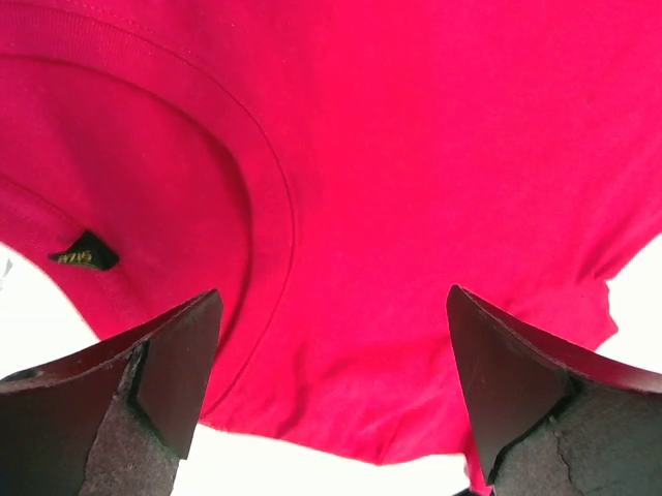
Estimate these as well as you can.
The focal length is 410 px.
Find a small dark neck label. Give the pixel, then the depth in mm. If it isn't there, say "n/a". (84, 250), 159 mm
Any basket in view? no
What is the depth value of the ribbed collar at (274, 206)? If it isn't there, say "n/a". about 182 mm
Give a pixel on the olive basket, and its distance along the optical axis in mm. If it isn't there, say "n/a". n/a
